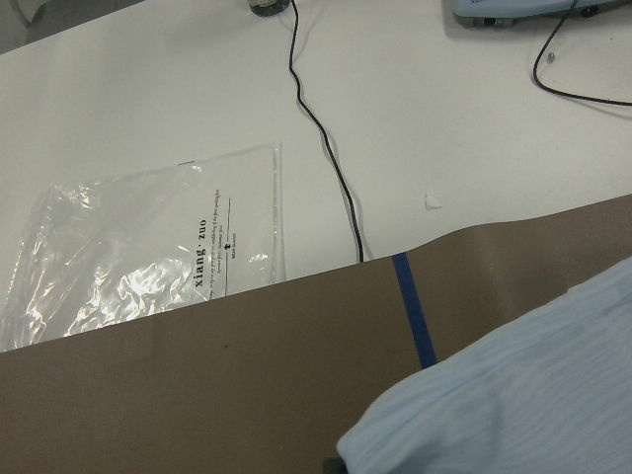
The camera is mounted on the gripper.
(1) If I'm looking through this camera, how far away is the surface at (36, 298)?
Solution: In camera coordinates, the surface at (36, 298) has a depth of 53.5 cm.
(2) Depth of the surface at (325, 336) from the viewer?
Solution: In this image, the depth of the surface at (325, 336) is roughly 31.1 cm.
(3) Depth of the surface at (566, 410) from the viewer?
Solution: The distance from the camera to the surface at (566, 410) is 23.6 cm.
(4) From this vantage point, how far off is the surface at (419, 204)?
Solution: Seen from the camera, the surface at (419, 204) lies at a depth of 46.5 cm.
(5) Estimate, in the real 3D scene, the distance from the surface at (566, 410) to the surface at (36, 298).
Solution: Taking depth into account, the surface at (566, 410) and the surface at (36, 298) are 54.6 cm apart.
